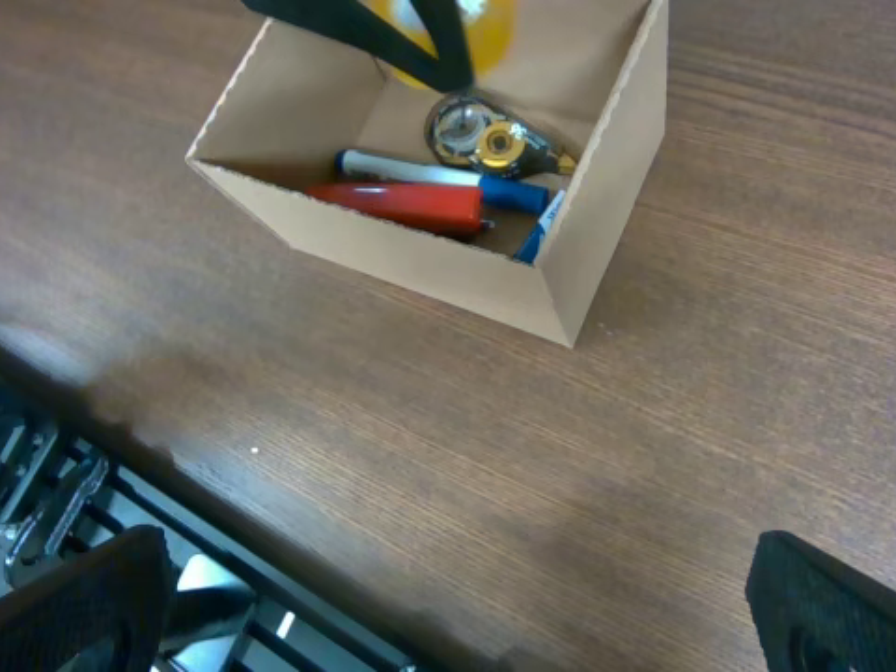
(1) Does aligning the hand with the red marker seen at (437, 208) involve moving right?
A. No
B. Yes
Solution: A
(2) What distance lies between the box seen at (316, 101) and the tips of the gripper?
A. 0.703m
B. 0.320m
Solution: B
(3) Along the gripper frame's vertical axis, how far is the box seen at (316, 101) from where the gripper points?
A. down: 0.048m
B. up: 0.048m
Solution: B
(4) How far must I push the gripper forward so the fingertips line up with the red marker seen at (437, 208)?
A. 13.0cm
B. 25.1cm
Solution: B
